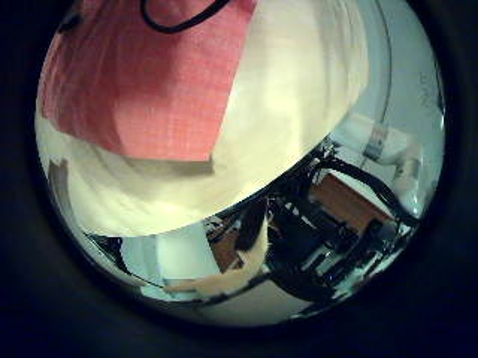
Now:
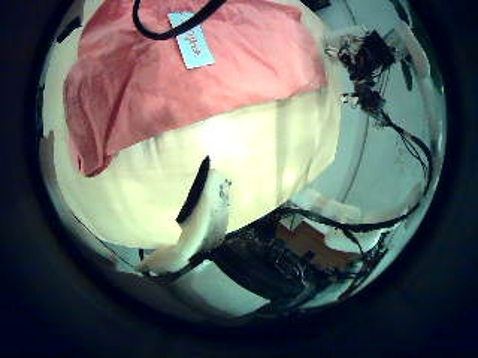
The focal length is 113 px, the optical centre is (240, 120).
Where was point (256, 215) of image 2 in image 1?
[280, 164]
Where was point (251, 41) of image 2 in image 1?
out of view
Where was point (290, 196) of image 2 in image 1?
[334, 122]
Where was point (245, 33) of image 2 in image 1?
out of view
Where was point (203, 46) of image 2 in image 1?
out of view
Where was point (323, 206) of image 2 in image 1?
[382, 139]
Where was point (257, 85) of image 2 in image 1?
out of view
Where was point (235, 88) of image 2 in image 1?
out of view
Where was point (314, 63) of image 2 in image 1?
out of view
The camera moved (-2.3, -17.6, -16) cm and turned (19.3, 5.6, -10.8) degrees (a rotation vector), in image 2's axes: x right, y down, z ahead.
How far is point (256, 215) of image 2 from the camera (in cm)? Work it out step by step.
In image 1: (280, 164)
Lens distortion: too large to triangulate
Depth by eye ≈ 26.8 cm
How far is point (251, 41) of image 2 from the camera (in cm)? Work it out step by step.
In image 1: out of view, so can't triangulate
Depth by eye ≈ 16.5 cm
